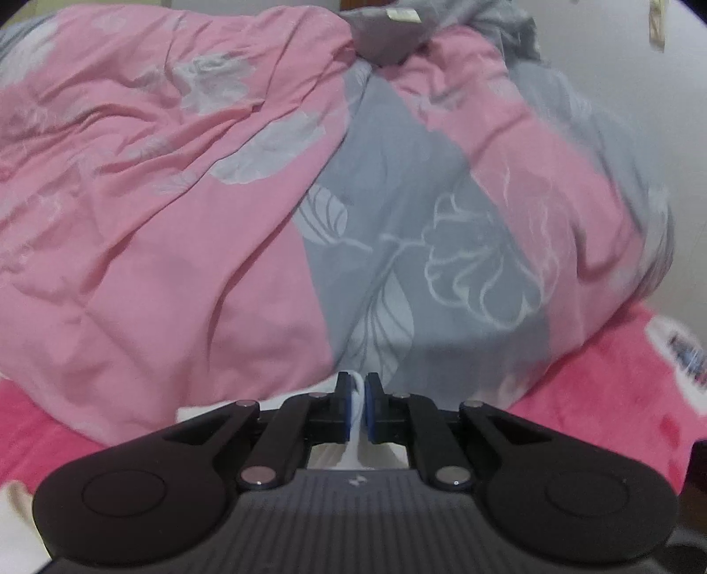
The depth at the point at (335, 320) is 170 mm.
The depth at the point at (207, 118) is 251 mm.
The depth at the point at (163, 401) is 145 mm.
The depth at the point at (419, 303) is 177 mm.
The depth at the point at (385, 274) is 181 mm.
